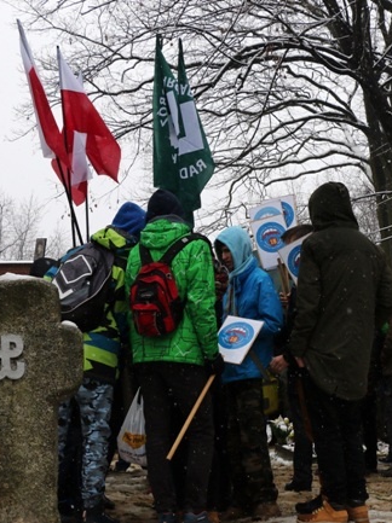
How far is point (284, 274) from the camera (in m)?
9.078
